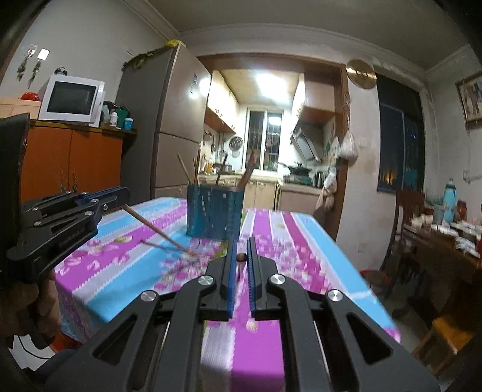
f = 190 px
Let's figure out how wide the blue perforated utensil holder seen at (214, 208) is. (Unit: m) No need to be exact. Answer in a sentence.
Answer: Measured across, the blue perforated utensil holder seen at (214, 208) comes to 0.14m.
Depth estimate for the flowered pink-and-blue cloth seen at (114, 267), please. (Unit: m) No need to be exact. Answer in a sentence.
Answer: In this image, the depth of the flowered pink-and-blue cloth seen at (114, 267) is roughly 0.27m.
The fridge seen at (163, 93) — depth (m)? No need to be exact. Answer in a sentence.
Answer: The camera sees the fridge seen at (163, 93) at a depth of 0.98m.
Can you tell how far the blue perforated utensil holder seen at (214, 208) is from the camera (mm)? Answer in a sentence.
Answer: The distance between the lens and the blue perforated utensil holder seen at (214, 208) is 457mm.
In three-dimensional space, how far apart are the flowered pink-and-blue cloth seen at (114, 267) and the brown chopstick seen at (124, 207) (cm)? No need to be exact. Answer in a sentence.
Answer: The real-world distance between the flowered pink-and-blue cloth seen at (114, 267) and the brown chopstick seen at (124, 207) is approximately 20cm.
